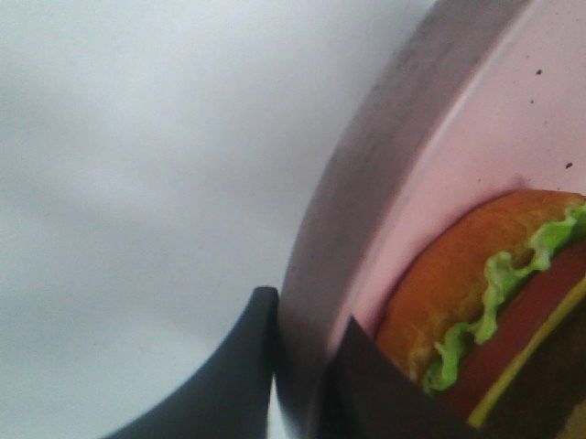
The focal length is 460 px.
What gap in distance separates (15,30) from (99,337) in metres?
0.133

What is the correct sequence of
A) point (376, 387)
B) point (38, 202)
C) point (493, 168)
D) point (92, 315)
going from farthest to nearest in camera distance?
point (92, 315), point (38, 202), point (493, 168), point (376, 387)

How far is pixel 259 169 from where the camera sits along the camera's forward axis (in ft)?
0.705

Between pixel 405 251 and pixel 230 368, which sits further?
pixel 405 251

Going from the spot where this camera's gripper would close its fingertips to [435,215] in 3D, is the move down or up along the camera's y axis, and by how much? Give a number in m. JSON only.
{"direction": "up", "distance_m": 0.036}

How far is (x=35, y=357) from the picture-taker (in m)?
0.199

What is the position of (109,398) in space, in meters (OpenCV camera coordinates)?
(-0.091, 0.096, 0.227)

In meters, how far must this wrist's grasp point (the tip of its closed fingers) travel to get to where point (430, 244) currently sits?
0.052

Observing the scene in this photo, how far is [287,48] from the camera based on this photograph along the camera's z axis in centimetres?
19.6

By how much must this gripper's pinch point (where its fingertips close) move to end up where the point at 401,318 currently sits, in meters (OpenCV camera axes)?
(0.026, -0.006, 0.016)

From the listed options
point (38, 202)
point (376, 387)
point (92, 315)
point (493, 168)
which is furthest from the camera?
point (92, 315)

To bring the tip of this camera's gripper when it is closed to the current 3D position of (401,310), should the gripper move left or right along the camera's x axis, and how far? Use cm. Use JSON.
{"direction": "right", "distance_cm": 2.6}

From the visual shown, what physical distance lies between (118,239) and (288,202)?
0.082 metres

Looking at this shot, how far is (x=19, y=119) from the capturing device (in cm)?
16.1

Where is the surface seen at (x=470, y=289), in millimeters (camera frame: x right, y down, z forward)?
(48, 23, 125)

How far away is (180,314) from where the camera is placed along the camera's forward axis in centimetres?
22.8

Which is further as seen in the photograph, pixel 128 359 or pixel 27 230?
pixel 128 359

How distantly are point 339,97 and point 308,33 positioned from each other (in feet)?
0.114

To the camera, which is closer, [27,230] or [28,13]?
[28,13]

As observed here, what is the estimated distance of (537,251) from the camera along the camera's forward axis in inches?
4.81

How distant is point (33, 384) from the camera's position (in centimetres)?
20.4

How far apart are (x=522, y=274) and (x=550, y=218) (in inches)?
0.75

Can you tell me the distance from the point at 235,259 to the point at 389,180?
16.8cm

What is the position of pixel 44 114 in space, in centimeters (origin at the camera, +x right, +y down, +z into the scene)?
(-8.8, -3.1, 16.3)

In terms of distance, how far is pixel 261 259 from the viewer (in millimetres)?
239

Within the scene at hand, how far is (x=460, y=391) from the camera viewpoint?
0.117 m

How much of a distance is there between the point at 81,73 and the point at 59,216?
0.185 feet
